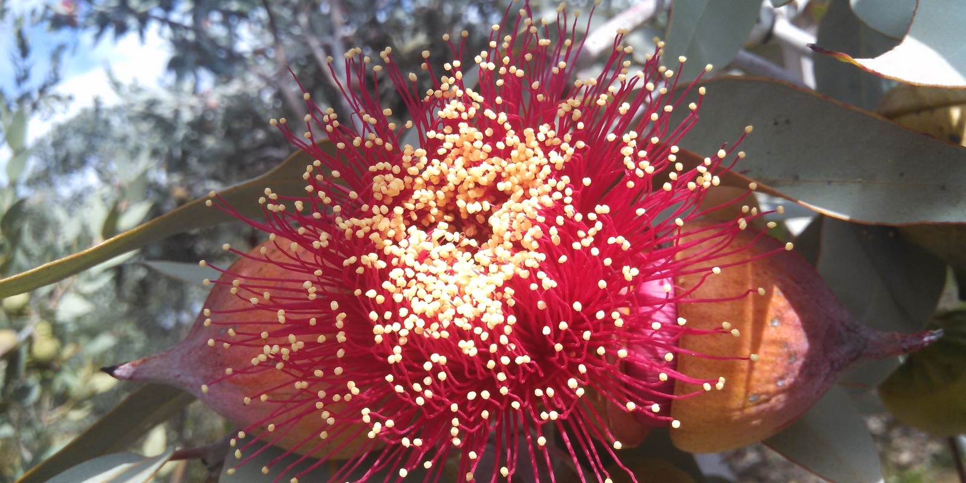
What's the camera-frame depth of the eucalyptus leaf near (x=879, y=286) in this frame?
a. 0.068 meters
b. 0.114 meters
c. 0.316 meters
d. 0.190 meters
b
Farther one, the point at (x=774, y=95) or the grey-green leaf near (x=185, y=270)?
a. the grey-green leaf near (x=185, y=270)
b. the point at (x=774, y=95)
a
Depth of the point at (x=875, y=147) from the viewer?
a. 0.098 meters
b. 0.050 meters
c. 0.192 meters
a
